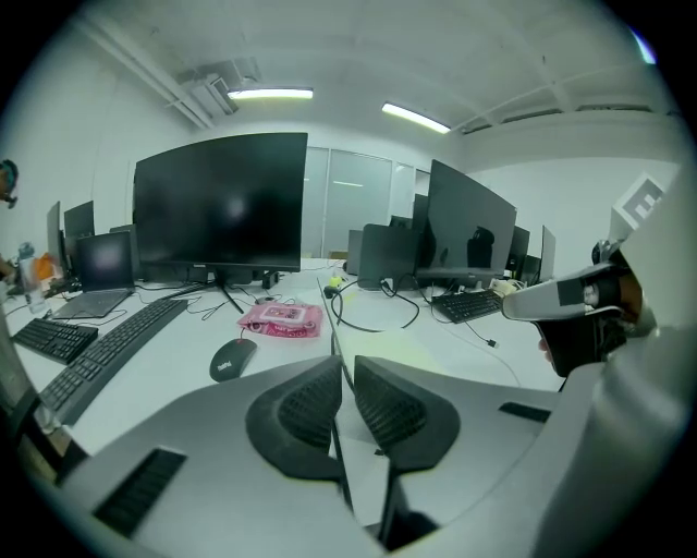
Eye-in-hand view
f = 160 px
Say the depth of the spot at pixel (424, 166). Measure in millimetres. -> That's 3184mm.
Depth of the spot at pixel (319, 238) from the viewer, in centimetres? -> I'd say 313.8cm.
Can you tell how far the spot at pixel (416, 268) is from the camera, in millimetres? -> Approximately 513mm.
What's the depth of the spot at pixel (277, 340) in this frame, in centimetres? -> Its depth is about 31.7cm.
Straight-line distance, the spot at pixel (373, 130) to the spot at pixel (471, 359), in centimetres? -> ~399.7cm
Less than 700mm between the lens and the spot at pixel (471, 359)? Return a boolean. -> True
